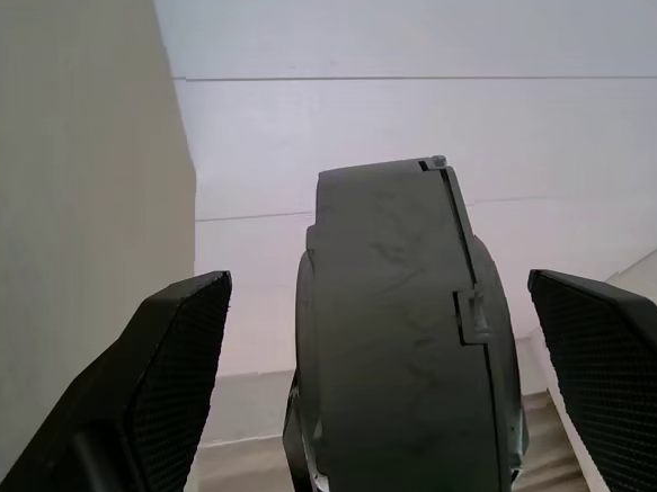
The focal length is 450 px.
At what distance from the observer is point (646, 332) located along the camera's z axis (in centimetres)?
7.0

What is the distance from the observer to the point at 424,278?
0.091 m

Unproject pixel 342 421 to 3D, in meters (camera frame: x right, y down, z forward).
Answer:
(0.002, 0.032, 0.080)

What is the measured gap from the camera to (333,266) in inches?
3.78

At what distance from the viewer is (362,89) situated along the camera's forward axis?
694mm

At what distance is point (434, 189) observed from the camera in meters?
0.105

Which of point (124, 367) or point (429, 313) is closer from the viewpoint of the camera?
point (124, 367)

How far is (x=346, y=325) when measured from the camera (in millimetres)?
87

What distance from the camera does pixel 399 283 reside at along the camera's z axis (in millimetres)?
91

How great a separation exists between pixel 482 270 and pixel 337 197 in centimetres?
3.8

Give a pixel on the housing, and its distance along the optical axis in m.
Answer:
(387, 346), 0.085 m

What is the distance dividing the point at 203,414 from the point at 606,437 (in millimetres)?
75

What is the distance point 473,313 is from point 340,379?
0.029 metres

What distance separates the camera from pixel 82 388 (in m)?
0.063

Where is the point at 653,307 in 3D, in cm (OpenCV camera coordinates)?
(5.6, 1.1, 7.5)

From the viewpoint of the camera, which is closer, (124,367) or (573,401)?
(124,367)
